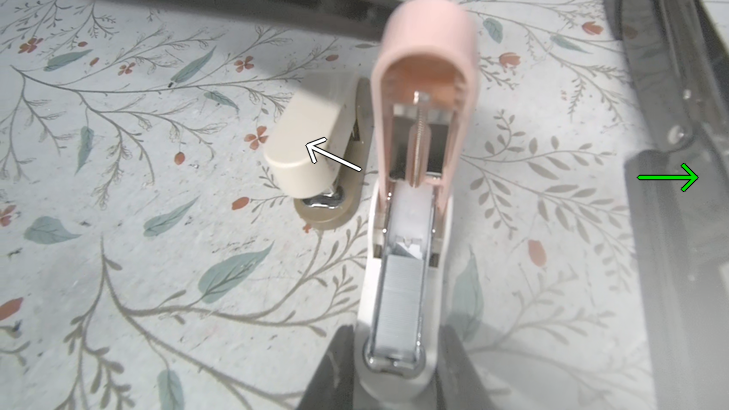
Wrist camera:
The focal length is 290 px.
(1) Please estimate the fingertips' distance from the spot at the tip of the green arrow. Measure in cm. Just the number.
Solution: 11.1
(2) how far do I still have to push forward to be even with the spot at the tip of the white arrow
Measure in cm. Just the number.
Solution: 2.9
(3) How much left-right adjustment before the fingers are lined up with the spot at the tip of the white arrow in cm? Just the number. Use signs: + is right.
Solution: -2.8
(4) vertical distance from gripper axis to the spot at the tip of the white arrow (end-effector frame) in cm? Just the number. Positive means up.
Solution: 5.3
